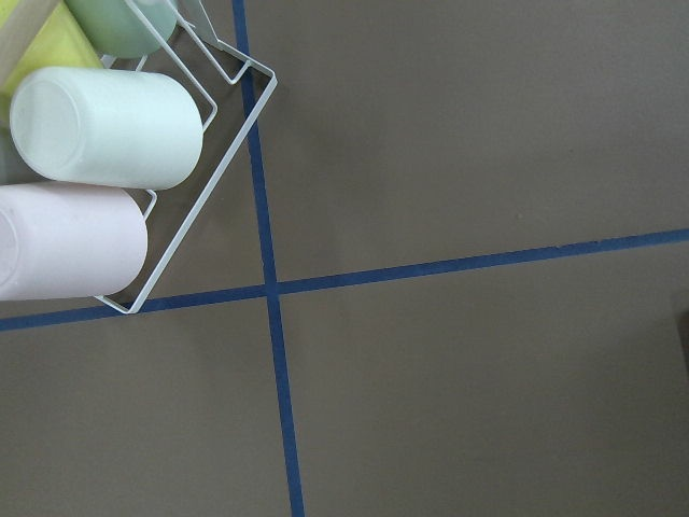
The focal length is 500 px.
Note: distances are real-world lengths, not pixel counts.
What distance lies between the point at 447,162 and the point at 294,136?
12.8 centimetres

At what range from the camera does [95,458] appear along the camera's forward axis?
39.2 centimetres

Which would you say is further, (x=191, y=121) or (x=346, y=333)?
(x=346, y=333)

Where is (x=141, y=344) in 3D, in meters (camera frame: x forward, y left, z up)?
(0.400, 0.162, -0.066)

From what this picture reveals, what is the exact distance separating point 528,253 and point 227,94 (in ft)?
0.915

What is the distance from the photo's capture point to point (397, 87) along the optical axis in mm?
417

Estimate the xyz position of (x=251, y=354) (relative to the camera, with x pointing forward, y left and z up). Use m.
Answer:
(0.398, 0.075, -0.074)

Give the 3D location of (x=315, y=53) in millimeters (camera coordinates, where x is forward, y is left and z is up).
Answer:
(420, 24, 174)

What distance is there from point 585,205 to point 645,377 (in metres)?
0.144

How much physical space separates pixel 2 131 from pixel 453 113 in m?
0.317

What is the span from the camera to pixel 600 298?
0.400 meters

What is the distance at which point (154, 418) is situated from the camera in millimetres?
394

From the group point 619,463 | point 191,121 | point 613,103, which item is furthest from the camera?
point 613,103

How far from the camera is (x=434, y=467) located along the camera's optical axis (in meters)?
0.390

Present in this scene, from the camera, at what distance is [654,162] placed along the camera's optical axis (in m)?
0.409

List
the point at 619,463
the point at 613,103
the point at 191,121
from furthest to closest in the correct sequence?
the point at 613,103
the point at 619,463
the point at 191,121

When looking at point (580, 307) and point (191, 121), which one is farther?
point (580, 307)

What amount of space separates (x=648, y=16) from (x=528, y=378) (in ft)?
1.052

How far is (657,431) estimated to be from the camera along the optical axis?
39.0 cm

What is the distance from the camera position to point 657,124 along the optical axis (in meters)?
0.412

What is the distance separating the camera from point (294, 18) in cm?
42.3

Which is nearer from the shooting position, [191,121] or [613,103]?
[191,121]

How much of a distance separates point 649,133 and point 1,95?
0.457m
